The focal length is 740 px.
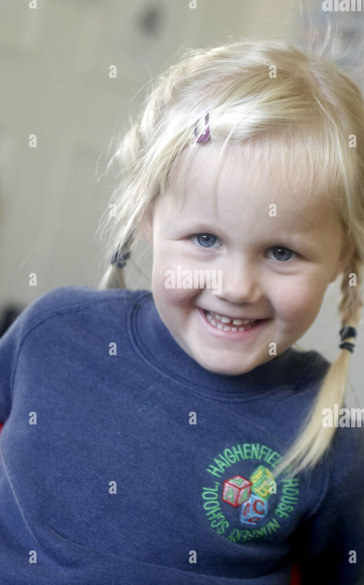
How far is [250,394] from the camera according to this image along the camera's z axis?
24.9 inches

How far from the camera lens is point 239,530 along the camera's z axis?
601mm

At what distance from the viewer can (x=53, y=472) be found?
622mm

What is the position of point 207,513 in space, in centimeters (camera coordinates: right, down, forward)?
(2, 18, 60)

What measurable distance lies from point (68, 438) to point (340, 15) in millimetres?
1422

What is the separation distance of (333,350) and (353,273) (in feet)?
0.60

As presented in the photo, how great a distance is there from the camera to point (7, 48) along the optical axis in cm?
186

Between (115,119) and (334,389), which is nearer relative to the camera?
(334,389)

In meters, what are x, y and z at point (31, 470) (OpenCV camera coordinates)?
(-0.13, 0.15, 0.62)

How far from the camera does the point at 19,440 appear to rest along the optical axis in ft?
2.07

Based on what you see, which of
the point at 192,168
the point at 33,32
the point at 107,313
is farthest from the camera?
the point at 33,32

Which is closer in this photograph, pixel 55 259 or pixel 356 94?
pixel 356 94

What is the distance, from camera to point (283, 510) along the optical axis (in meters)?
0.61

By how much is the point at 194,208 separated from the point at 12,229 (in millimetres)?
1425

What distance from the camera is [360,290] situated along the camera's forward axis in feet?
2.15

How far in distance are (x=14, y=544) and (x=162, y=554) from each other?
12 cm

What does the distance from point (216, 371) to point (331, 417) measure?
108mm

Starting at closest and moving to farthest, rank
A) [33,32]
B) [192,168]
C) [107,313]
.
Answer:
1. [192,168]
2. [107,313]
3. [33,32]

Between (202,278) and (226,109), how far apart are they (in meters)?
0.13

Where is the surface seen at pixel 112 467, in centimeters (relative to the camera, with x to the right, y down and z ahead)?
(-6, 15, 61)

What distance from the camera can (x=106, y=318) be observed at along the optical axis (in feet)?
2.24

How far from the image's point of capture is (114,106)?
193 cm

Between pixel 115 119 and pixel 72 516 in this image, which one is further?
pixel 115 119
